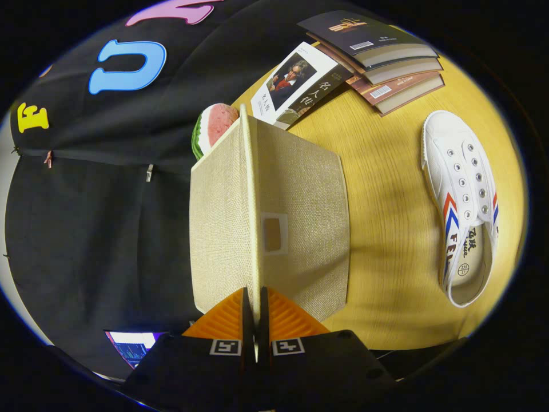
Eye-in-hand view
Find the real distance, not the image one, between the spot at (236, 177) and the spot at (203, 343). I'd say 0.155 meters.
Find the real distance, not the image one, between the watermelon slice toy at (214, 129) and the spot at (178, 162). I'd say 0.683 meters.
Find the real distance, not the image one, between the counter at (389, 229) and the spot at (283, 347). I'd say 0.235 meters.
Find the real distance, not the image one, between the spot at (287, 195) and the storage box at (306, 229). I'd say 0.046 meters.
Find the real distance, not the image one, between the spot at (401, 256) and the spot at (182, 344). I'd say 0.269 meters.
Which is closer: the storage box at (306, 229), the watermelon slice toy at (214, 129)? The storage box is nearer the lens.
